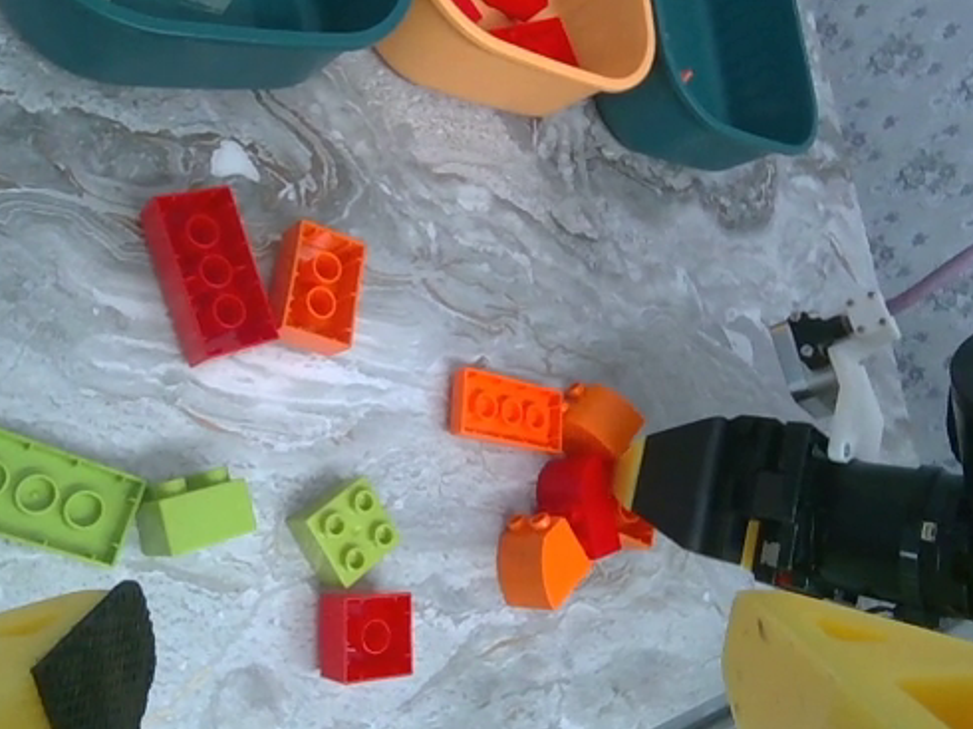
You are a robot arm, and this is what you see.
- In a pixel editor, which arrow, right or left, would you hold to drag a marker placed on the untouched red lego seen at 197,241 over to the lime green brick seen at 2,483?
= left
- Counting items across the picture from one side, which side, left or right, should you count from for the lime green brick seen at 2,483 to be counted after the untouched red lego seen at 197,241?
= right
